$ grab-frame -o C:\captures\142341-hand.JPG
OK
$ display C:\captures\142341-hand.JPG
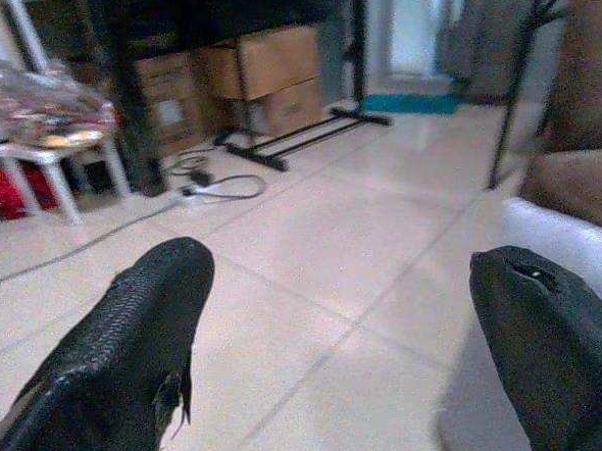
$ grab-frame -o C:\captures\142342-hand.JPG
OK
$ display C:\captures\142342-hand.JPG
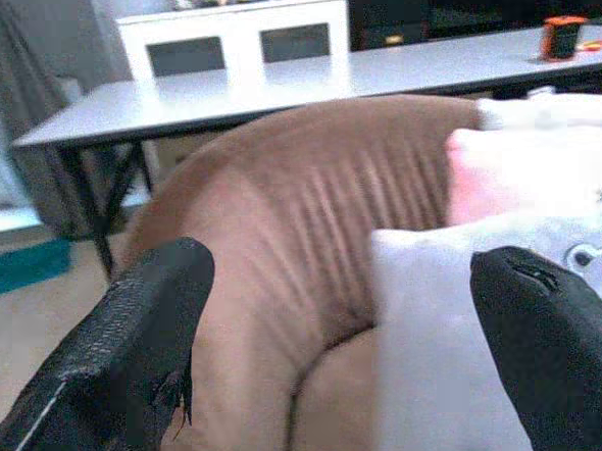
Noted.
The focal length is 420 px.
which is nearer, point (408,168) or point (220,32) point (408,168)
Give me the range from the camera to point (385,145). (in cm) about 69.2 centimeters
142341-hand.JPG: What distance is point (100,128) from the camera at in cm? about 127.3 centimeters
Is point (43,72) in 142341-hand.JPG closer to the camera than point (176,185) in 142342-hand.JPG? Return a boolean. false
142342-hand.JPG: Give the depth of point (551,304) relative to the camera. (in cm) about 7.0 centimeters
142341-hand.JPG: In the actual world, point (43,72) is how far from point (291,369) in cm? about 106.2 centimeters
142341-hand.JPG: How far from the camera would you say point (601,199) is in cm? about 52.5 centimeters
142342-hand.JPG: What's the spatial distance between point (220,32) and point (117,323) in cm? about 136.1 centimeters
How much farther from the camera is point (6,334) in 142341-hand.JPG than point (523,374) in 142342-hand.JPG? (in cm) 84.8 centimeters
